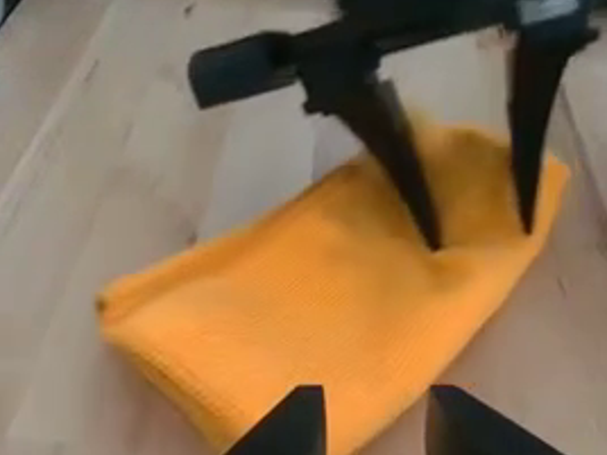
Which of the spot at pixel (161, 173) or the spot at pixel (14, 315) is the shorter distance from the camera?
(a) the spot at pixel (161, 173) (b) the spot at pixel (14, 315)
(b) the spot at pixel (14, 315)

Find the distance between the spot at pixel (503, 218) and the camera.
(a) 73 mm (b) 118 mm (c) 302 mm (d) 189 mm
(c) 302 mm

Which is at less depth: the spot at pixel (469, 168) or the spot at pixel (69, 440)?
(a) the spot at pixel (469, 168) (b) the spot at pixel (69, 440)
(b) the spot at pixel (69, 440)

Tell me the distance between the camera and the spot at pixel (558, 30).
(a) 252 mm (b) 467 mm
(a) 252 mm

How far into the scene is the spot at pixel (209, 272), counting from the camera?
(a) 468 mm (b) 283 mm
(b) 283 mm

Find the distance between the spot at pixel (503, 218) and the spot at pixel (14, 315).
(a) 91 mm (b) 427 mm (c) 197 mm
(c) 197 mm

